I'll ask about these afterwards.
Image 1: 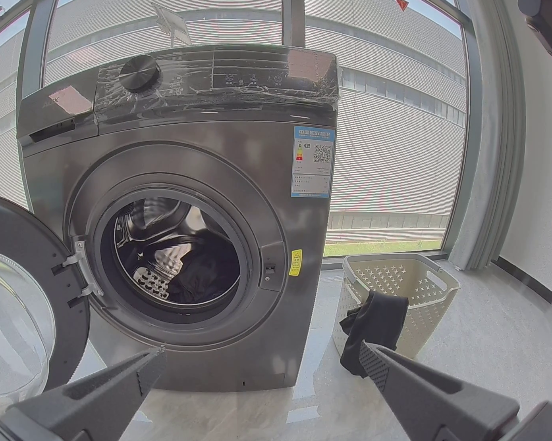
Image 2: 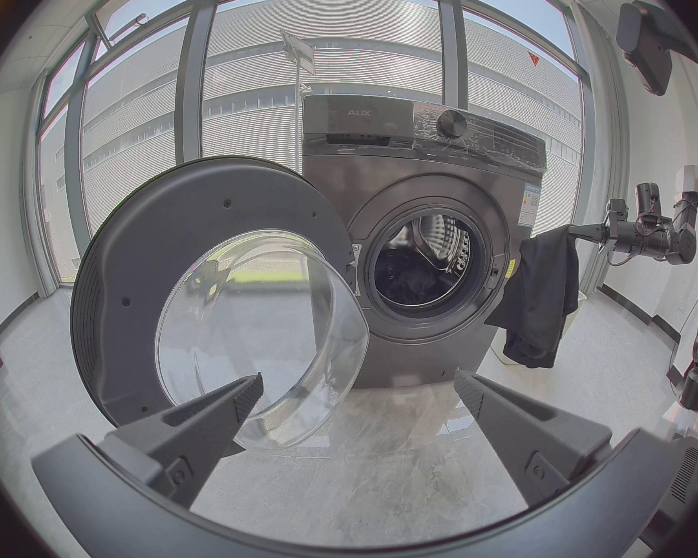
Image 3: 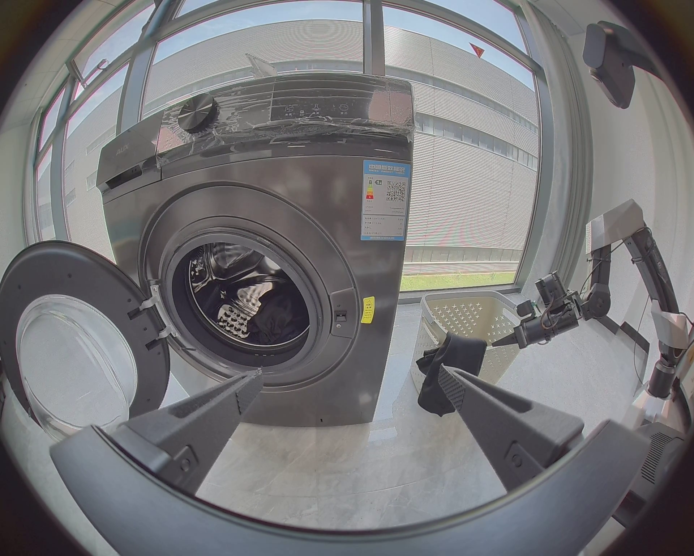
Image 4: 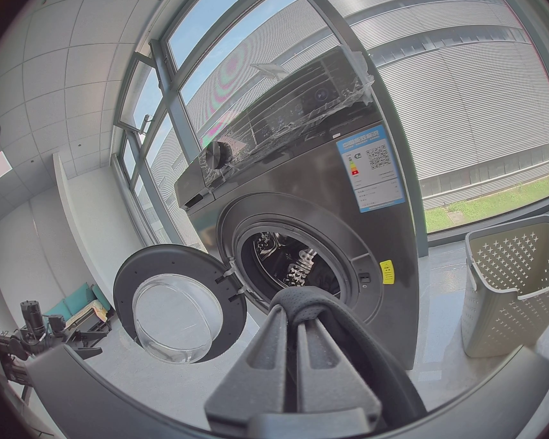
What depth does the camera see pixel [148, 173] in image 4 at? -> 229.3 centimetres.
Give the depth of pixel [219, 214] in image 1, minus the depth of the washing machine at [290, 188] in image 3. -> 9.9 centimetres.
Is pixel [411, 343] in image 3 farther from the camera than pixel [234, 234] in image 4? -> Yes.
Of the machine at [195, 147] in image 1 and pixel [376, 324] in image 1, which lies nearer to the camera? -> The machine at [195, 147] in image 1.
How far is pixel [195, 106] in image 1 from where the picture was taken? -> 26.6 centimetres.
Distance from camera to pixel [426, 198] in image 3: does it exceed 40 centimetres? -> Yes.
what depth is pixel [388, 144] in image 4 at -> 17.2 centimetres.
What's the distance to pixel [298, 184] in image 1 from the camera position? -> 33.0 centimetres.
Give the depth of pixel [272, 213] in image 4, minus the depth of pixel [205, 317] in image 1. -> -7.1 centimetres.
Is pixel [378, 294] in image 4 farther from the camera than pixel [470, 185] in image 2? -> No.
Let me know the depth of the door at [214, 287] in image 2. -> 19.0 centimetres.
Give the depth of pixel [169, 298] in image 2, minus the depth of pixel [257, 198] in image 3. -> -8.2 centimetres.
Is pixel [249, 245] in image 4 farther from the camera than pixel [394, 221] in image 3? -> Yes.
